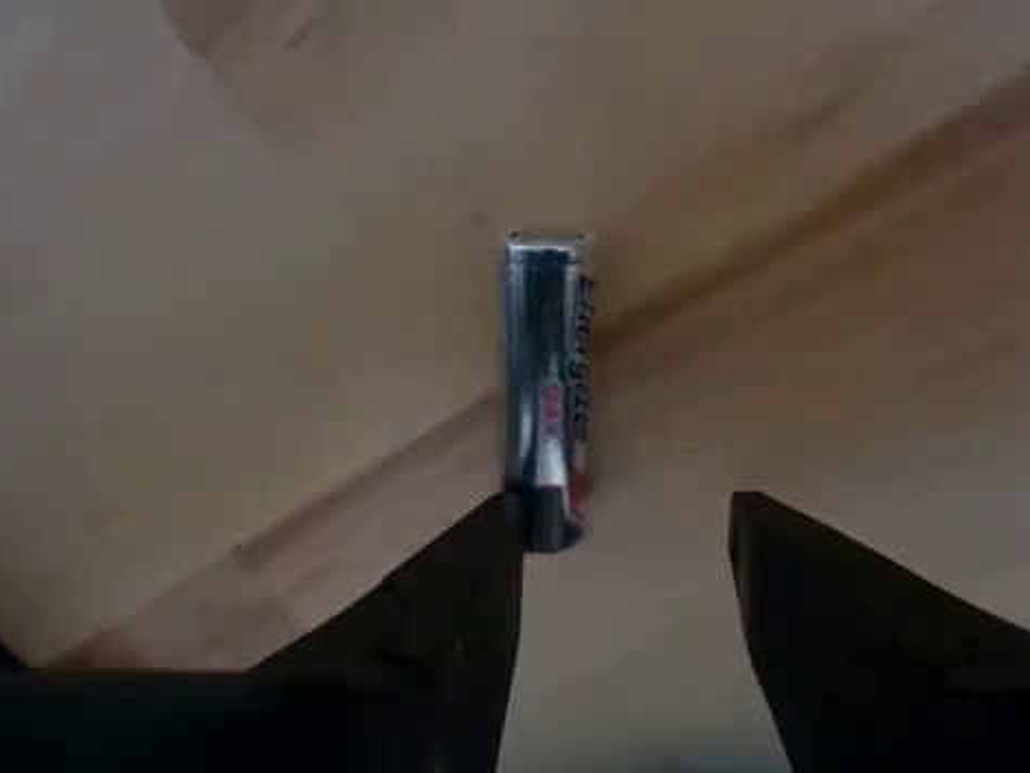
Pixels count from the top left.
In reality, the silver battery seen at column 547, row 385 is 1.3 centimetres wide.
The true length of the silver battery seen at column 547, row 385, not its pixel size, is 4.9 centimetres.
